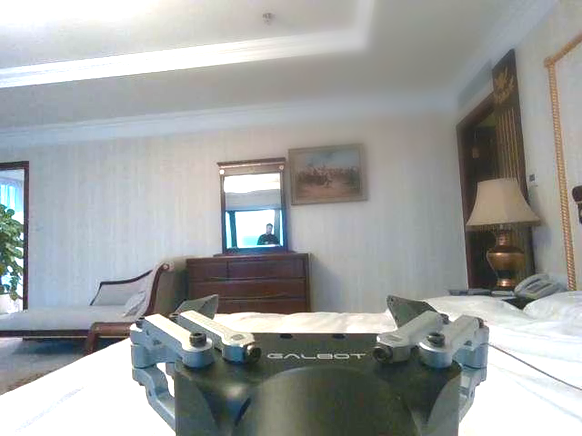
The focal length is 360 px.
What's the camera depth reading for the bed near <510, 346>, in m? 0.80
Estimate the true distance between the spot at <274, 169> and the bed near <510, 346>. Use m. 3.05
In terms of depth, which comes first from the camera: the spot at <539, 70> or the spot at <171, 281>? spot at <539, 70>
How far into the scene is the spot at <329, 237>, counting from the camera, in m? 3.60
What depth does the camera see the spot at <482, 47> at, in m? 2.76
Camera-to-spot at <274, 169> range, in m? 3.67
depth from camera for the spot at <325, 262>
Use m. 3.58
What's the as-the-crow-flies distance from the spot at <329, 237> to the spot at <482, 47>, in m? 2.06
